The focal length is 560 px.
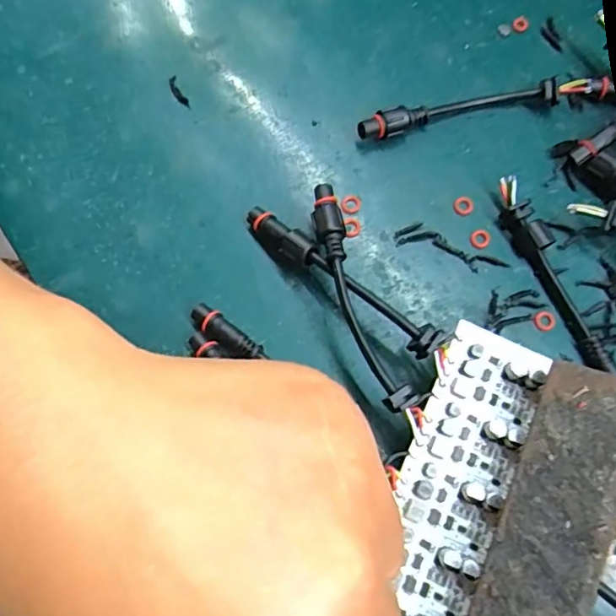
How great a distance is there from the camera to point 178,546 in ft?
0.348

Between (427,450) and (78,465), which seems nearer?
(78,465)

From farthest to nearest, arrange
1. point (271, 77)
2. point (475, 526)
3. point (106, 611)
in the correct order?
point (271, 77) > point (475, 526) > point (106, 611)

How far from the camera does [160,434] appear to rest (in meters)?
0.117

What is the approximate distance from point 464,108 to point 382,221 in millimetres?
70

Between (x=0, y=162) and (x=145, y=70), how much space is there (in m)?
0.078

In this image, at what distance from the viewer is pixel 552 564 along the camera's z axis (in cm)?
17.2

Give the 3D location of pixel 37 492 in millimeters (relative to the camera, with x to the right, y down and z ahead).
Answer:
(-52, 35, 108)

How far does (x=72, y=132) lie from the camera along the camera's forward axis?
254mm

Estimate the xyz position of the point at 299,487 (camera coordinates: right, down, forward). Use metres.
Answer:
(-0.002, 0.036, 0.114)

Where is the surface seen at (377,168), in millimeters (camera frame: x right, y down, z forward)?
(32, -64, 258)

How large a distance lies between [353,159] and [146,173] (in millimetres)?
93

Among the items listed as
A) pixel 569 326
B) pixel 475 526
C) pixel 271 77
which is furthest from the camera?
pixel 271 77

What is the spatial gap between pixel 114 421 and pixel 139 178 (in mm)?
159

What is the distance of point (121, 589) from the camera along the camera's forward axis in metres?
0.103

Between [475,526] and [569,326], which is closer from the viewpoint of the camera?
[475,526]

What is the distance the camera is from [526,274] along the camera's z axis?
0.243 metres

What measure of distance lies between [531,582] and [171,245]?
184 mm

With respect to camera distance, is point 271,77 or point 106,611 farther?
point 271,77

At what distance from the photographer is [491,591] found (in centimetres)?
17.5

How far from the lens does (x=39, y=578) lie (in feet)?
0.343

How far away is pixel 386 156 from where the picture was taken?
26.0cm

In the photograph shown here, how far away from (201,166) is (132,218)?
3.9cm
